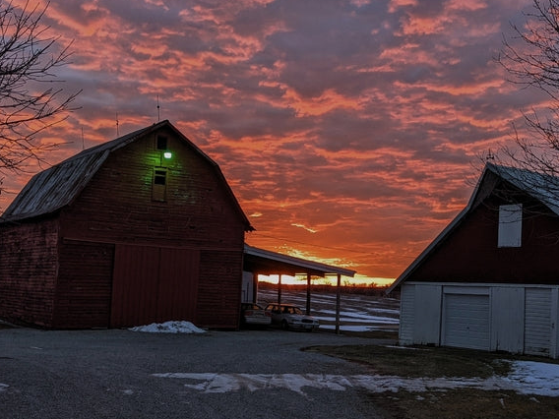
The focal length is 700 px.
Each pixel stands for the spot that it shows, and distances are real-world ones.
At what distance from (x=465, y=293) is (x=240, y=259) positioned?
981 cm

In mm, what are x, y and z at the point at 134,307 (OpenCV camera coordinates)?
(-5593, 3829, 27497)

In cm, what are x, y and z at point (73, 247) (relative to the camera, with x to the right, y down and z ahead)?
(-757, 143, 2648)

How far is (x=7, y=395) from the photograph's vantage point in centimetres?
1056

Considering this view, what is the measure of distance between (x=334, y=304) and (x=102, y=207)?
171 ft

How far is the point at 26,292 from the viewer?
29.3 m

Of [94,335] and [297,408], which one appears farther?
[94,335]

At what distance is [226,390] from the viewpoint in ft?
39.1

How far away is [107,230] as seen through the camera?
27223mm

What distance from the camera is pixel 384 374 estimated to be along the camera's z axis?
1480 cm

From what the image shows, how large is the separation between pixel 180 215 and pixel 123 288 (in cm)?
370

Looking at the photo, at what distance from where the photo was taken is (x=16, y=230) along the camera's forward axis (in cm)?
3209

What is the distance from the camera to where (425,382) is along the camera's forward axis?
13879 mm

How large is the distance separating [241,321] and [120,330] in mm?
7857

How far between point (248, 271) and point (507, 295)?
698 inches

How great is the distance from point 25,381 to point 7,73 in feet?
18.3

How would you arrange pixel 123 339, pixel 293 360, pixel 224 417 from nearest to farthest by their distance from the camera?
pixel 224 417, pixel 293 360, pixel 123 339

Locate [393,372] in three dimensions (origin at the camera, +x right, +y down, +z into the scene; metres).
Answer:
(2.53, 3.63, 15.16)

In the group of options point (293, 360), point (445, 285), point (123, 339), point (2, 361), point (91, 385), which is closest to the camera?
point (91, 385)

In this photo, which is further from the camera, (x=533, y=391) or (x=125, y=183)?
(x=125, y=183)

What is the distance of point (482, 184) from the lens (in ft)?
81.4

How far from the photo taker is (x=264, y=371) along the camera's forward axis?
1451 centimetres

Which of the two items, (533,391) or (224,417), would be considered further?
(533,391)
